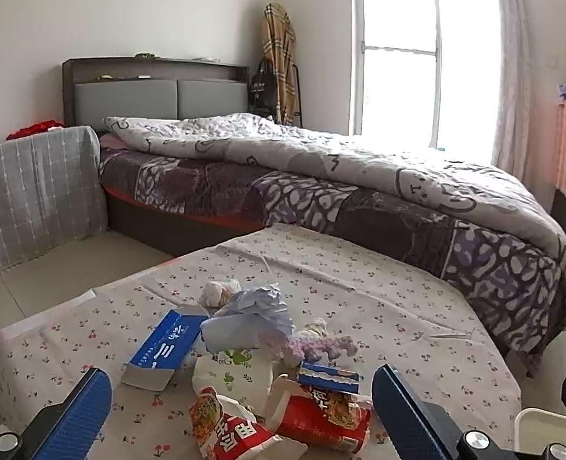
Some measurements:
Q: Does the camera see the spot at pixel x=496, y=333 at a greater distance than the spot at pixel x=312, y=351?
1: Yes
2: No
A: 1
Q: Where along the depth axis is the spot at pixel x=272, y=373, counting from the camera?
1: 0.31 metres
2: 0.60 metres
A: 1
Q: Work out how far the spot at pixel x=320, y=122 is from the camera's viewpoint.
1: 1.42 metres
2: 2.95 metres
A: 2
